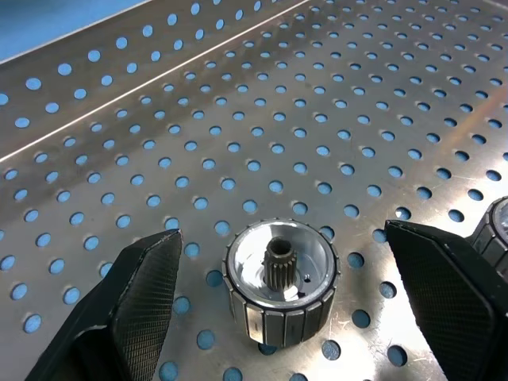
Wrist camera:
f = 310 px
The width across the roller works out to 3.4 cm.
The depth of the roller is 9.2 cm.
